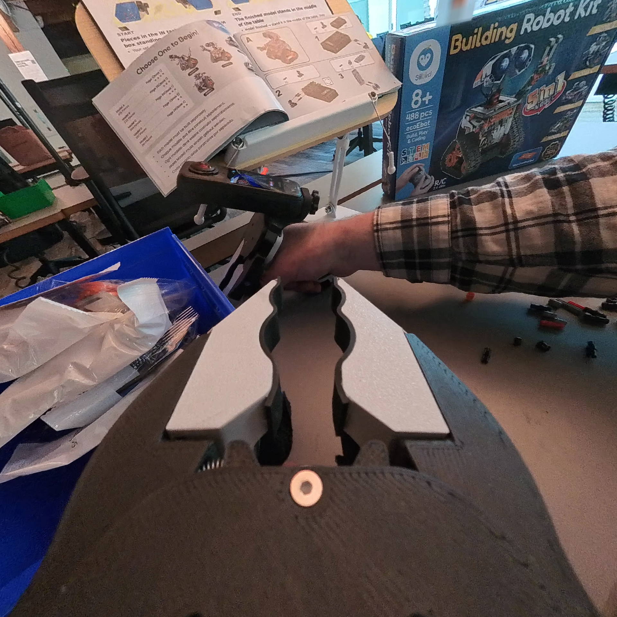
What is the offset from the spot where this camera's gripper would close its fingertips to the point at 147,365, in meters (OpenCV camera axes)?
(-0.133, 0.062, 0.061)

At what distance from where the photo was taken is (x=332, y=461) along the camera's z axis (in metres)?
0.201

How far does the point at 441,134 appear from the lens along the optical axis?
16.69 inches

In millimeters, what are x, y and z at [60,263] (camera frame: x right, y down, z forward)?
(-2032, -368, 2124)

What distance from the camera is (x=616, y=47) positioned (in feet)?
4.227

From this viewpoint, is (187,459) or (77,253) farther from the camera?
(77,253)

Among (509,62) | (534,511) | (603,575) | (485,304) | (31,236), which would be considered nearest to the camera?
(534,511)

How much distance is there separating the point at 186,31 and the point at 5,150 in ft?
12.996

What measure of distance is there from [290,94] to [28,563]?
0.469 meters

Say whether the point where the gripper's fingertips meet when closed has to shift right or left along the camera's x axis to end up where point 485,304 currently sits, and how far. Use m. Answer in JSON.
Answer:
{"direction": "right", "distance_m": 0.192}

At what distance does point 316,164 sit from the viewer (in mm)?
3253

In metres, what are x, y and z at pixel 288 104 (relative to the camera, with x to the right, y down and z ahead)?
(-0.024, -0.236, 0.301)

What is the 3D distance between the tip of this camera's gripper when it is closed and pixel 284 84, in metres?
0.291

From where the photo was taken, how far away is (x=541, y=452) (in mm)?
180

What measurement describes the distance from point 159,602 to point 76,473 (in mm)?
273

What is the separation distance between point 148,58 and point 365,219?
27.2 cm

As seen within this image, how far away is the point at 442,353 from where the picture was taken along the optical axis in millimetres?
249

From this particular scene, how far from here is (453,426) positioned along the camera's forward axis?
0.209ft

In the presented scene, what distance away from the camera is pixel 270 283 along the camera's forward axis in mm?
125

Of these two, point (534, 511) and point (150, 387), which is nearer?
point (534, 511)

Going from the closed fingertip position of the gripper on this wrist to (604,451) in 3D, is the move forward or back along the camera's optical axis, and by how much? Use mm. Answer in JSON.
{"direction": "forward", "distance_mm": 22}

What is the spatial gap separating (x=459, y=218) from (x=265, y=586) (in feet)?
0.849

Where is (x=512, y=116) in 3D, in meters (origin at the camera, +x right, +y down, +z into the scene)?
(0.332, -0.312, 0.422)

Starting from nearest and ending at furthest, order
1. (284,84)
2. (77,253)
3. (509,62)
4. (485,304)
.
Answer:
1. (485,304)
2. (284,84)
3. (509,62)
4. (77,253)

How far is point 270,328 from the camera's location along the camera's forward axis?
0.334 ft

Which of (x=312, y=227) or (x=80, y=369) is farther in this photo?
(x=312, y=227)

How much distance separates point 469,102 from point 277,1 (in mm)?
303
